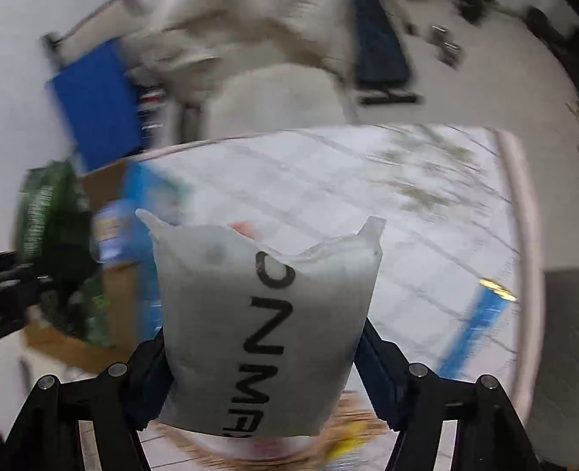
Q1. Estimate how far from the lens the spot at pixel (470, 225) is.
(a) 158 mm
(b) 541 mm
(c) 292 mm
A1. c

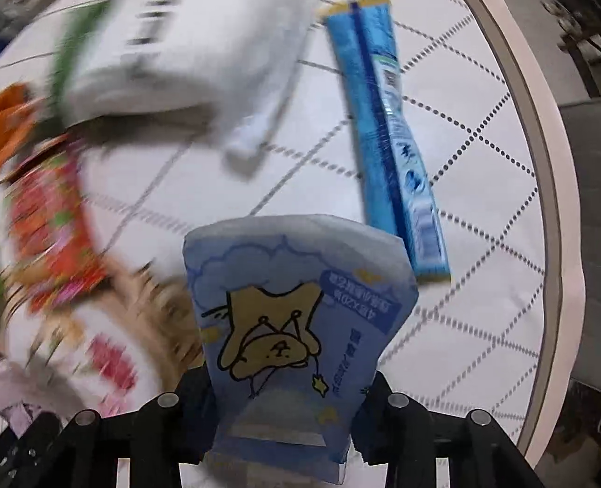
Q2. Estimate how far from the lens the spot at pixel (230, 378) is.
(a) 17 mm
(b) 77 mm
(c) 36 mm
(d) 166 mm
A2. b

